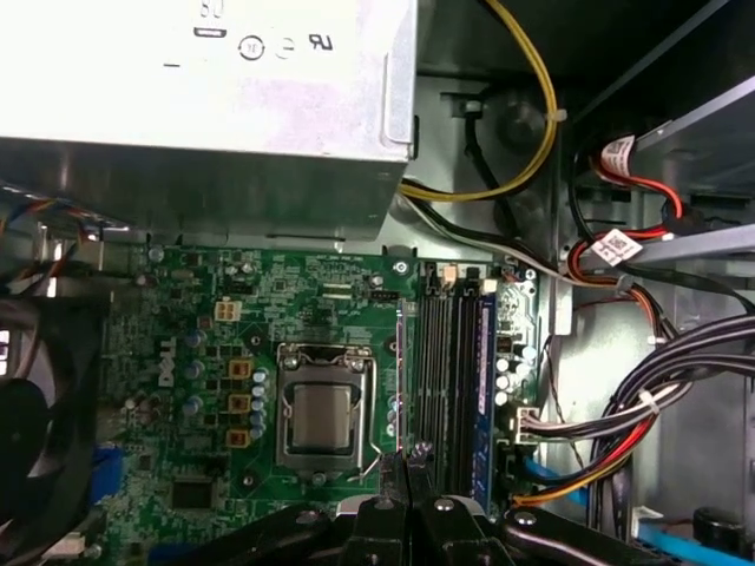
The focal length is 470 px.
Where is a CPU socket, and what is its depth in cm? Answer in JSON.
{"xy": [323, 380], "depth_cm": 24.8}
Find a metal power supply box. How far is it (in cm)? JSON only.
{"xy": [190, 117], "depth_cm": 11.4}
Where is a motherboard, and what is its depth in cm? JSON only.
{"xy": [266, 372], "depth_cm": 24.8}
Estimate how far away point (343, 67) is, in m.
0.116
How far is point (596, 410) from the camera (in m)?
0.275
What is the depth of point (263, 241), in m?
0.259
